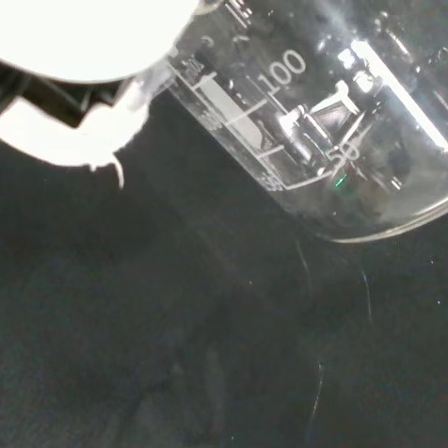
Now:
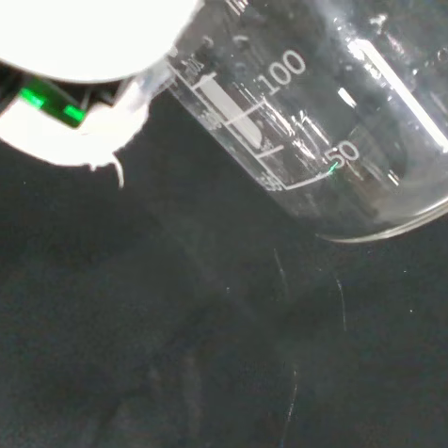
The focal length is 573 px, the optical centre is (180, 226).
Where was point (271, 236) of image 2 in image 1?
[294, 229]
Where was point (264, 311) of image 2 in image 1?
[287, 304]
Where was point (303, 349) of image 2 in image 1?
[328, 342]
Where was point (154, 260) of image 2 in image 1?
[176, 255]
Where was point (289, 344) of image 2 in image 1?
[313, 338]
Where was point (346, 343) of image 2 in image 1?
[372, 335]
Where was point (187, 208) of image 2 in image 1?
[208, 202]
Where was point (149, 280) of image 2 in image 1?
[170, 274]
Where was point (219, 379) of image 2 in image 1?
[243, 373]
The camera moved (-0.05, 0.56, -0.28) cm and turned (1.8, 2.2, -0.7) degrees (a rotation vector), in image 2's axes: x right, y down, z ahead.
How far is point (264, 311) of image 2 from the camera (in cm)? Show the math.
Same point in image 1: (287, 304)
Lens distortion: small
Without the rotation = (287, 304) rotated by (-1.8, -2.2, 0.7) degrees = (264, 323)
Parallax in y = 323 - 311 = 12 px
Pixels from centre = 323 - 226 = 97 px
Depth = (focal length * move down - pixels from centre * move ahead) / parallax = (573 * 0.56 - 97 * (-0.28)) / 12 = (320.88 - (-27.16)) / 12 = 348.04 / 12 = 29.0 cm
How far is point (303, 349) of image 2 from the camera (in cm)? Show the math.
Same point in image 1: (328, 342)
Lens distortion: small
Without the rotation = (328, 342) rotated by (-1.8, -2.2, 0.7) degrees = (304, 361)
Parallax in y = 361 - 349 = 12 px
Pixels from centre = 361 - 226 = 135 px
Depth = (focal length * move down - pixels from centre * move ahead) / parallax = (573 * 0.56 - 135 * (-0.28)) / 12 = (320.88 - (-37.8)) / 12 = 358.68 / 12 = 29.9 cm
